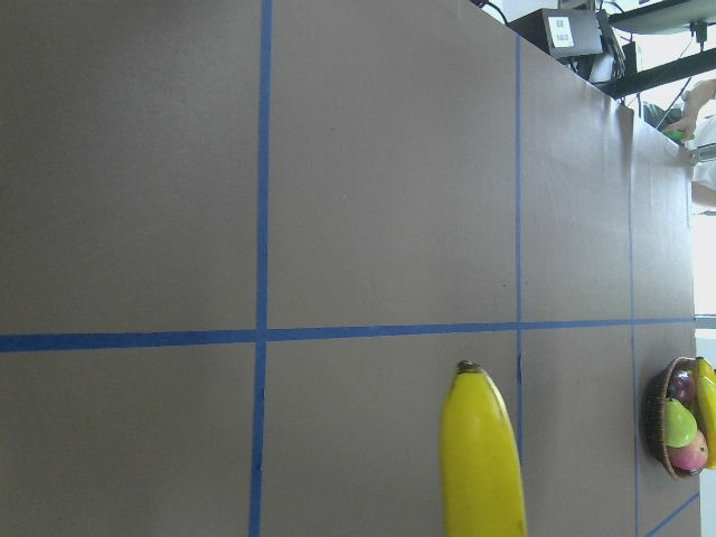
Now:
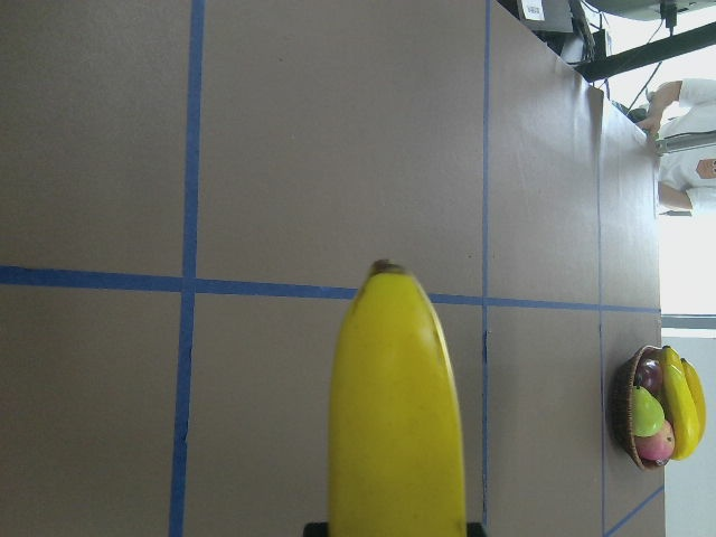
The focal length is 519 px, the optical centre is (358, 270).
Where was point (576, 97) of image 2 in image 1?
[606, 120]
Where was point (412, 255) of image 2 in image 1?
[450, 290]
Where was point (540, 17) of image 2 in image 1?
[570, 43]
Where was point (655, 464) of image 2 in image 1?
[688, 473]
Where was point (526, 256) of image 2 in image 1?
[558, 279]
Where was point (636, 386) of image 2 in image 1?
[668, 398]
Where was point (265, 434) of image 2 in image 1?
[326, 460]
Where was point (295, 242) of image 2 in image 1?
[348, 288]
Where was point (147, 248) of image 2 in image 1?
[228, 307]
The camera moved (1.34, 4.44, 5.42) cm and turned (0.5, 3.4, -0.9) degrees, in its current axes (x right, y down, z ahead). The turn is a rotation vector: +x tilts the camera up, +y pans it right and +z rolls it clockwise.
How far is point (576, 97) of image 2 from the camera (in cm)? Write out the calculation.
Same point in image 1: (606, 120)
Lens distortion: small
Corrected for the turn = (606, 120) rotated by (-0.5, -3.4, 0.9) degrees = (571, 132)
Disparity in y = 132 - 97 = 35 px
Pixels from centre = 132 - 270 = -138 px
Depth = (focal length × move down - pixels from centre × move ahead) / disparity = (519 × 4.44 - (-138) × 5.42) / 35 = (2304.36 - (-747.96)) / 35 = 3052.32 / 35 = 87.2 cm
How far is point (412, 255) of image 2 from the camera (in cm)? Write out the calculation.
Same point in image 1: (450, 290)
Lens distortion: small
Corrected for the turn = (450, 290) rotated by (-0.5, -3.4, 0.9) degrees = (418, 296)
Disparity in y = 296 - 255 = 41 px
Pixels from centre = 296 - 270 = 26 px
Depth = (focal length × move down - pixels from centre × move ahead) / disparity = (519 × 4.44 - 26 × 5.42) / 41 = (2304.36 - 140.92) / 41 = 2163.44 / 41 = 52.8 cm
